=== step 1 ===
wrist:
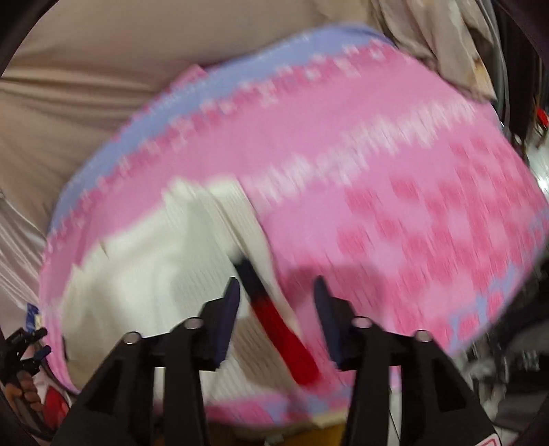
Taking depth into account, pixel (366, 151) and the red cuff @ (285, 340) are 23.4 centimetres apart.
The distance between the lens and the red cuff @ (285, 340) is 15.7 centimetres.
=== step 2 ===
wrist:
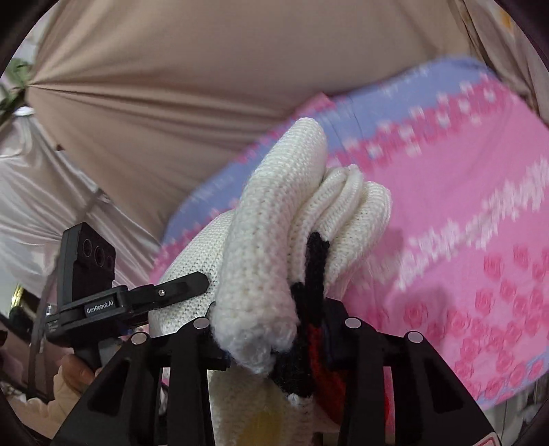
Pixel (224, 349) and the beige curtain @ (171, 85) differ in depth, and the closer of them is pixel (224, 349).
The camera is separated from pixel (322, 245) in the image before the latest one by 21.1 centimetres.
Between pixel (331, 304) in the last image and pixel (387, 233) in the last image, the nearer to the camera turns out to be pixel (331, 304) in the last image.
